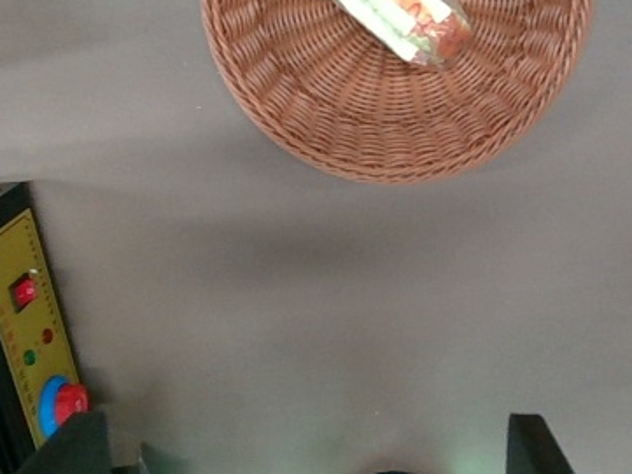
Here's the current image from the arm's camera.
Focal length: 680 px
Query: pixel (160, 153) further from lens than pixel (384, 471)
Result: No
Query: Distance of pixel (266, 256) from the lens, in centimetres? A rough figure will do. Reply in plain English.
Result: From the look of it, pixel (266, 256) is 65 centimetres from the camera.
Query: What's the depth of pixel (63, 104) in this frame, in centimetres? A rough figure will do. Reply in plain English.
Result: The camera sees pixel (63, 104) at a depth of 61 centimetres.
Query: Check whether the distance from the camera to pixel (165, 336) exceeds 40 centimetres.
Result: Yes
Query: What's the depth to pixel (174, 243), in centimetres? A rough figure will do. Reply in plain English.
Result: Looking through the camera, pixel (174, 243) is about 65 centimetres away.
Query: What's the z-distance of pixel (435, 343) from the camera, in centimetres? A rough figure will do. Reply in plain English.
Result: Along the camera's viewing axis, pixel (435, 343) is 67 centimetres out.
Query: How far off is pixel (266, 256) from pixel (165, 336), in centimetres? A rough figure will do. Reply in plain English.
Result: A string stretched from pixel (165, 336) to pixel (266, 256) would measure 14 centimetres.
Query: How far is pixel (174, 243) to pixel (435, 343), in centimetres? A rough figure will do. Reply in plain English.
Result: The segment joining pixel (174, 243) and pixel (435, 343) has a length of 27 centimetres.
